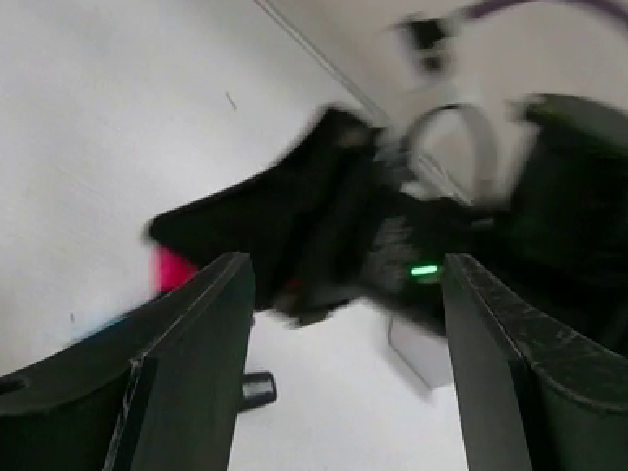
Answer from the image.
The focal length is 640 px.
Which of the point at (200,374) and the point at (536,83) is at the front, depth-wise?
The point at (200,374)
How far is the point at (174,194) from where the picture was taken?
About 491 mm
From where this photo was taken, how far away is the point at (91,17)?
About 487 mm
